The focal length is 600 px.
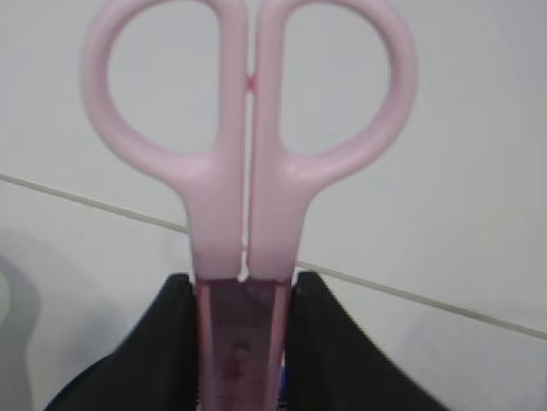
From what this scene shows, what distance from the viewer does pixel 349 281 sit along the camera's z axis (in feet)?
1.103

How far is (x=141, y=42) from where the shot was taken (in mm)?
475

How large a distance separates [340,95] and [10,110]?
23.8cm

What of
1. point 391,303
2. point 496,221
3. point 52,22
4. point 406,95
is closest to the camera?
point 406,95

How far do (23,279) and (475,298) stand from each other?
0.793 ft

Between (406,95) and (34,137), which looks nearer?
(406,95)

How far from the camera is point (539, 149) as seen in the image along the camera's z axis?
0.435 metres

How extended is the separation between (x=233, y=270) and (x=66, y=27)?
433mm

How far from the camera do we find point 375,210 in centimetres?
37.5

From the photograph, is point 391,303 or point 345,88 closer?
point 391,303

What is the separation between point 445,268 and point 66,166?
23.6cm

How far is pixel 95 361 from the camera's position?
0.286 meters

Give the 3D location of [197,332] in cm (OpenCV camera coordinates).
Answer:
(-1.4, 2.3, 11.0)

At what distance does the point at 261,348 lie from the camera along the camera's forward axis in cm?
11.5

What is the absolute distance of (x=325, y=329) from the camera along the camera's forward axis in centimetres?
9.5

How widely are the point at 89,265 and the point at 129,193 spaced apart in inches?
2.24

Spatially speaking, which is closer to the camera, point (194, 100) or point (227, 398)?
point (227, 398)

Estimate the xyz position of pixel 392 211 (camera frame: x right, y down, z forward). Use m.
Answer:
(0.074, 0.004, 0.376)

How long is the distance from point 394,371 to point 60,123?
359mm

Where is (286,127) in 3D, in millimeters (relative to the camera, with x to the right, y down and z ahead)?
(10, -55, 421)

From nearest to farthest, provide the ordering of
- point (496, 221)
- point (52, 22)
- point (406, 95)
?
point (406, 95) → point (496, 221) → point (52, 22)

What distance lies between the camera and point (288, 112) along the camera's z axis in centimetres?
43.3

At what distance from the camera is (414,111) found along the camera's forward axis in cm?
45.0
